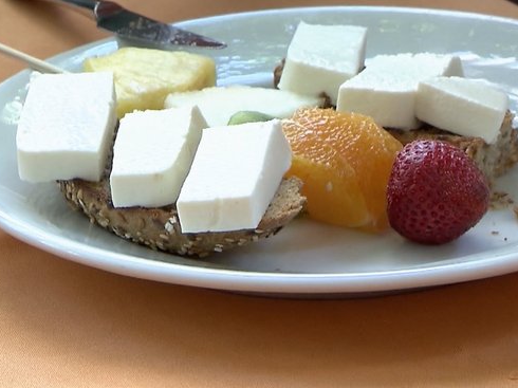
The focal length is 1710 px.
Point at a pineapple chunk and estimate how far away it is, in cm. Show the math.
Pixel: (152, 75)
Edge pixels: (84, 70), (215, 73)
Apparent size = sqrt((215 - 84)^2 + (73 - 70)^2) = 131 px
Physical size: about 4.8 cm
Depth = focal length * physical size / apparent size = 1710 * 4.8 / 131 = 62.7 cm
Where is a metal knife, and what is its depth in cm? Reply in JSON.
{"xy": [103, 13], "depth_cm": 71.4}
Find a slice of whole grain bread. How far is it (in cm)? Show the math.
Pixel: (168, 223)
Edge pixels: (69, 202), (295, 217)
Apparent size = sqrt((295 - 69)^2 + (217 - 202)^2) = 226 px
Physical size: about 7.2 cm
Depth = focal length * physical size / apparent size = 1710 * 7.2 / 226 = 54.5 cm
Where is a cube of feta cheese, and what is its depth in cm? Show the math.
Pixel: (393, 87)
Edge pixels: (338, 110), (459, 58)
Apparent size = sqrt((459 - 338)^2 + (110 - 58)^2) = 132 px
Physical size: about 4.6 cm
Depth = focal length * physical size / apparent size = 1710 * 4.6 / 132 = 59.6 cm
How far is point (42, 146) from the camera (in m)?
0.549
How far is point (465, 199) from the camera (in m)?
0.539
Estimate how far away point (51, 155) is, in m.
0.548
